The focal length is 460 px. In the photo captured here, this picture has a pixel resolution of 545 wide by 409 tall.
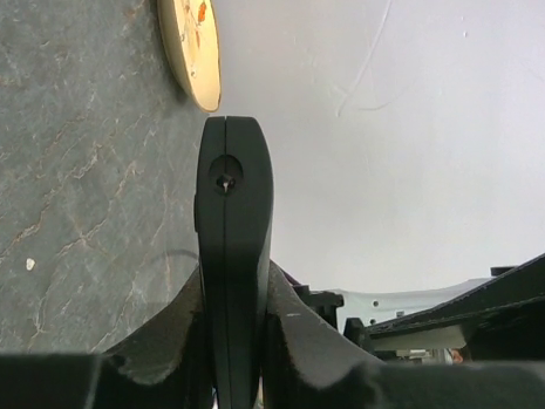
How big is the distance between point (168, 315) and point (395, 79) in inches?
25.43

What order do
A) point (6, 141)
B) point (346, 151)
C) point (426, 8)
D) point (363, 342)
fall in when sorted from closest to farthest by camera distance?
point (363, 342), point (6, 141), point (426, 8), point (346, 151)

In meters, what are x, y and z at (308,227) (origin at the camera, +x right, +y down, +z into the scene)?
(0.060, 0.040, 0.784)

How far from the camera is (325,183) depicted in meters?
0.750

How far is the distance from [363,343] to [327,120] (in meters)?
0.553

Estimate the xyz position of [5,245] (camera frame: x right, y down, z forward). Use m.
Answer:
(-0.132, 0.020, 0.218)

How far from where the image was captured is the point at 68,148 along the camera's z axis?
0.285 metres

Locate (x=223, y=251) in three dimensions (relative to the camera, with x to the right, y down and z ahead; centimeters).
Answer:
(-0.8, 0.8, 7.6)

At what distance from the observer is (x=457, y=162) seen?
0.722 meters

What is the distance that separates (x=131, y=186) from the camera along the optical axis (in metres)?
0.374

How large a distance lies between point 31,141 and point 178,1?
1.131 feet

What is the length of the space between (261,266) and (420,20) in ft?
2.160

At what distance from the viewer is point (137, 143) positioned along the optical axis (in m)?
0.395

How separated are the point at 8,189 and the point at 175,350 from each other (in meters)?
0.189

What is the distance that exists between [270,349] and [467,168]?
0.704m

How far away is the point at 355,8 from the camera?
645 mm

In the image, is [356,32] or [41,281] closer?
[41,281]

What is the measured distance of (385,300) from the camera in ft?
1.519

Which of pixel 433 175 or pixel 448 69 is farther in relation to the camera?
pixel 433 175

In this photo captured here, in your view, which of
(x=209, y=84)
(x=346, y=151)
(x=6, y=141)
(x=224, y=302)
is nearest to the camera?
(x=224, y=302)

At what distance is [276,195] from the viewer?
30.05 inches

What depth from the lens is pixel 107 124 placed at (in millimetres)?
341

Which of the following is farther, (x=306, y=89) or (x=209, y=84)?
(x=306, y=89)
